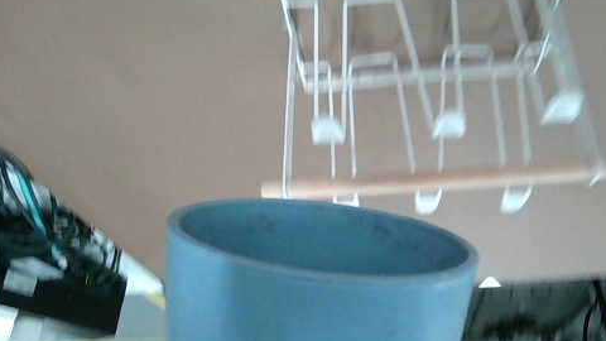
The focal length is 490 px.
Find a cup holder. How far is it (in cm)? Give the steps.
Position in the image: (438, 78)
Endpoints: (286, 98), (576, 63)
Size in the image = √((576 − 286)² + (98 − 63)²) = 292 px
Physical size ≈ 29.2 cm
Depth = focal length × physical size / size in the image = 490 × 29.2 / 292 = 49.0 cm
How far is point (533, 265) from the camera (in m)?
0.921
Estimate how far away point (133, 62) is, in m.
0.476
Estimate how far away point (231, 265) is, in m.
0.097
